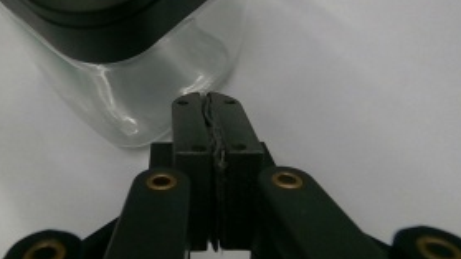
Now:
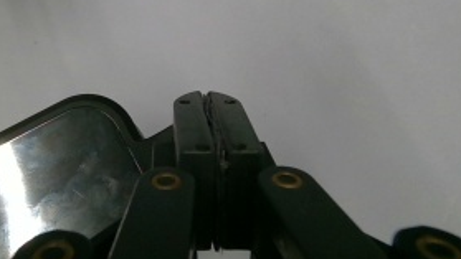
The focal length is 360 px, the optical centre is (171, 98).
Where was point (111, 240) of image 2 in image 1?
on the gripper
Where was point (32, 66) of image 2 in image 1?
out of view
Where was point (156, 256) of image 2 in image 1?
on the gripper
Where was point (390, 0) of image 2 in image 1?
out of view
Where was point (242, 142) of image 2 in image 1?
on the gripper
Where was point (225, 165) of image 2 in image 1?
on the gripper
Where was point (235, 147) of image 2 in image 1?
on the gripper
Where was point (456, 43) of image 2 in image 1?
out of view
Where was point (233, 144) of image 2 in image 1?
on the gripper
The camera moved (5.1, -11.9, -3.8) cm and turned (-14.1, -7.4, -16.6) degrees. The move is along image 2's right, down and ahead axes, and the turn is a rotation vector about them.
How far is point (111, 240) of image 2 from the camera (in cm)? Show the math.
In image 1: it moves with the camera, so can't triangulate
Estimated depth ≈ 6.6 cm
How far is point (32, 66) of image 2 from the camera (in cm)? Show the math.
In image 1: out of view, so can't triangulate
Estimated depth ≈ 21.6 cm
